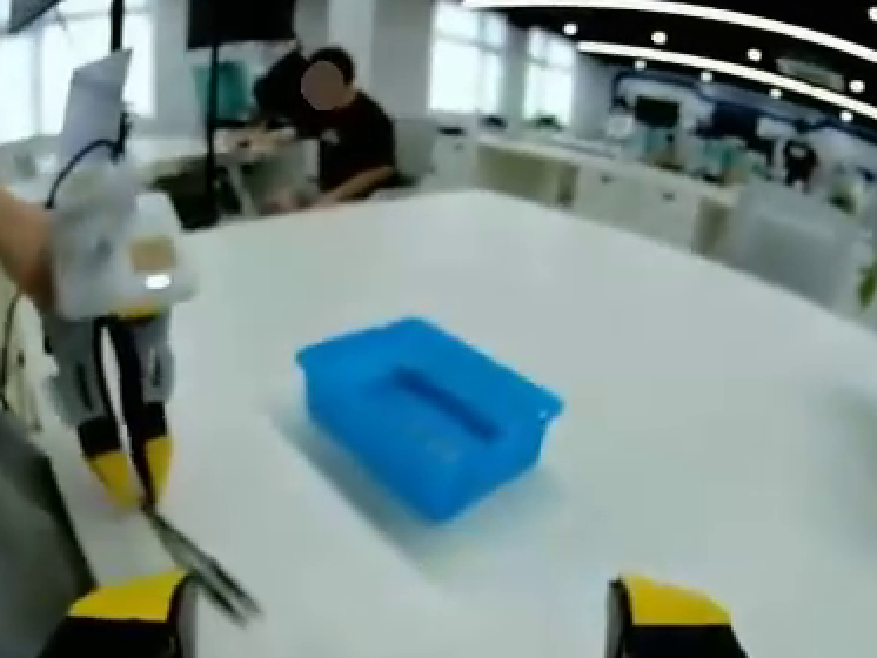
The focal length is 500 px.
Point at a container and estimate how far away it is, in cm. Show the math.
Location: (433, 419)
Edge pixels: (304, 348), (519, 474)
Apparent span = √((519 - 304)² + (474 - 348)²) = 249 px
Actual span ≈ 18.8 cm
Depth = focal length · actual span / apparent span = 500 · 18.8 / 249 = 37.8 cm
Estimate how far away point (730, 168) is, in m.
4.130
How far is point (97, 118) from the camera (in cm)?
74.4
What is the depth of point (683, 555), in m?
0.276
